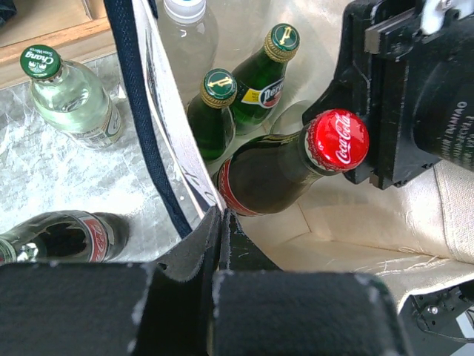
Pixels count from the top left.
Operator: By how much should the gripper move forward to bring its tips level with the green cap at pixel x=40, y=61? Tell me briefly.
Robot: Looks like 12.0cm.
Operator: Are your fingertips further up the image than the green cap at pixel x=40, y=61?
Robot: No.
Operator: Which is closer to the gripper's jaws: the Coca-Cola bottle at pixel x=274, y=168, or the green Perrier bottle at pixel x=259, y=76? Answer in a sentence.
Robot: The Coca-Cola bottle is nearer.
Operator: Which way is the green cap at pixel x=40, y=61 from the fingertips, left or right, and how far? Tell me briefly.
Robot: About 14.1cm to the left, I think.
